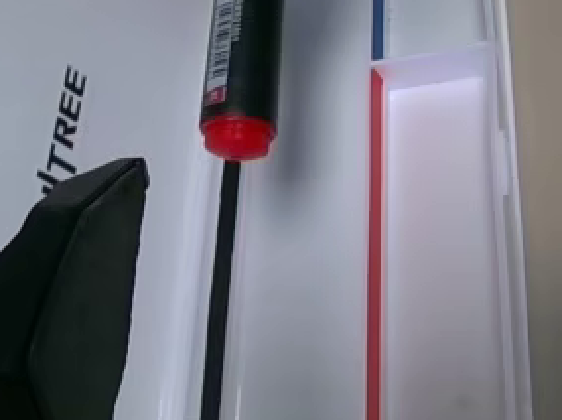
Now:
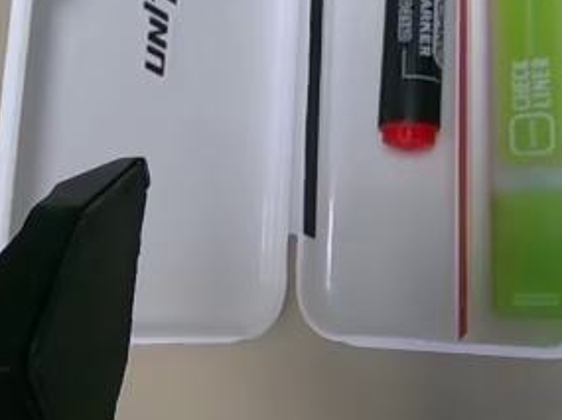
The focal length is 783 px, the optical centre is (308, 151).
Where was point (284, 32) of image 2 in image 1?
[194, 203]
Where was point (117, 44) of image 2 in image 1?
[1, 211]
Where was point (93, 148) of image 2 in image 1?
out of view
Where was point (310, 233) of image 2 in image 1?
out of view
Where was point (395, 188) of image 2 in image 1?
[303, 371]
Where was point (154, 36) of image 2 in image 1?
hidden
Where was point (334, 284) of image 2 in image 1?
out of view
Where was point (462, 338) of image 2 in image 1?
out of view
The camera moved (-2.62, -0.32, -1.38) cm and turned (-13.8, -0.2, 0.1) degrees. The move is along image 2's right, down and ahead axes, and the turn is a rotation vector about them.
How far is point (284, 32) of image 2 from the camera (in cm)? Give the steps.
Match in image 1: (194, 203)
Lens distortion: small
With the camera's turn undone = (194, 203) rotated by (13.8, 0.2, -0.1) degrees = (195, 13)
Disparity in x = 195 − 284 = -89 px
Pixels from centre = 195 − 308 = -113 px
Depth = (focal length × move right − pixels from centre × move ahead) ÷ disparity = (783 × (-2.62) − (-113) × (-1.38)) ÷ (-89) = (-2051.46 − 155.94) ÷ (-89) = -2207.4 ÷ (-89) = 24.8 cm
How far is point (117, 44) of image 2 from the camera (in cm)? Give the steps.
Match in image 1: (1, 211)
Lens distortion: small
With the camera's turn undone = (1, 211) rotated by (13.8, 0.2, -0.1) degrees = (1, 22)
Disparity in x = 1 − 117 = -116 px
Pixels from centre = 1 − 308 = -307 px
Depth = (focal length × move right − pixels from centre × move ahead) ÷ disparity = (783 × (-2.62) − (-307) × (-1.38)) ÷ (-116) = (-2051.46 − 423.66) ÷ (-116) = -2475.12 ÷ (-116) = 21.3 cm
